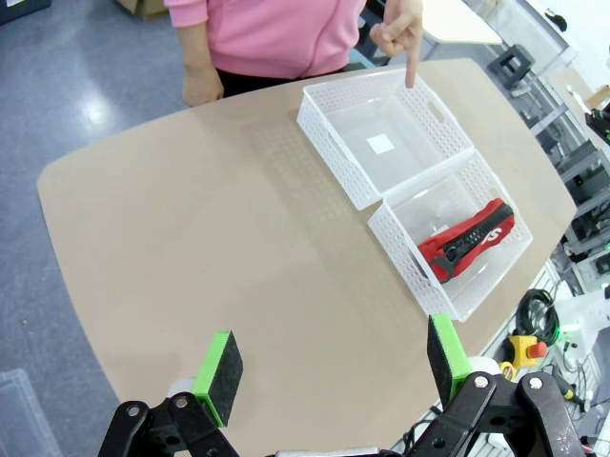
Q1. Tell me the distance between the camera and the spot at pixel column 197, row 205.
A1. The depth is 0.464 m.

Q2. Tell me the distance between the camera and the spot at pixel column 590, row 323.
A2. The depth is 0.682 m.

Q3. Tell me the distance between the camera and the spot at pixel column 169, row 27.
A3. The depth is 1.782 m.

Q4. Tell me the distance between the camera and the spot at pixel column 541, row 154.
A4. The depth is 0.874 m.

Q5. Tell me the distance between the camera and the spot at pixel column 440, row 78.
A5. The depth is 0.807 m.

